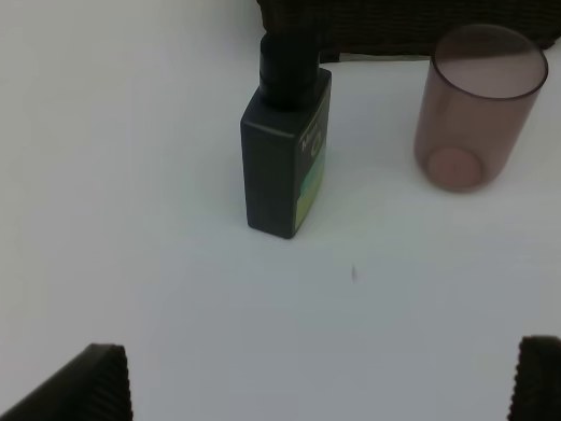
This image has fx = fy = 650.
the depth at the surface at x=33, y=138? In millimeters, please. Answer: That's 478 millimeters.
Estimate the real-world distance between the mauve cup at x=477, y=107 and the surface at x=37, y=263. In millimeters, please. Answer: 282 millimeters or so.
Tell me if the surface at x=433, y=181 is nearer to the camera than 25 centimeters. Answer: No.
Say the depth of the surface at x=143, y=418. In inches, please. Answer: Looks like 13.9 inches.
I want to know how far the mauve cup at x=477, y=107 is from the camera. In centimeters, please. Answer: Around 37.3 centimeters.
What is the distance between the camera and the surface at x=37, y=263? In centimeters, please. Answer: Approximately 41.4 centimeters.
